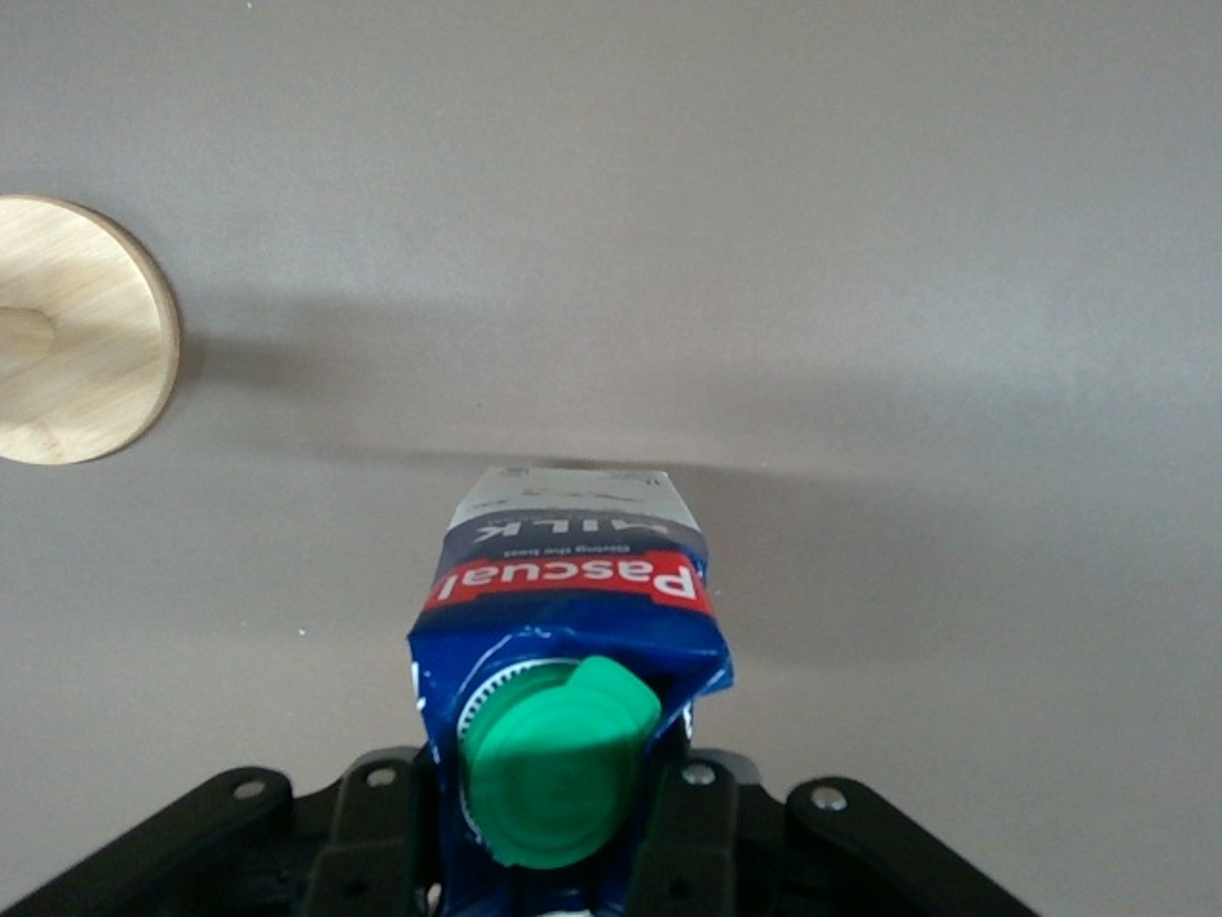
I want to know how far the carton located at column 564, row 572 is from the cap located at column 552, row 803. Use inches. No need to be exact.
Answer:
around 2 in
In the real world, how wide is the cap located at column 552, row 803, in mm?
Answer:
around 29 mm
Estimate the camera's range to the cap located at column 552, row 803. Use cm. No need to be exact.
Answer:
around 12 cm
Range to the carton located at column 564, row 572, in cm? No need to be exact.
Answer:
around 15 cm
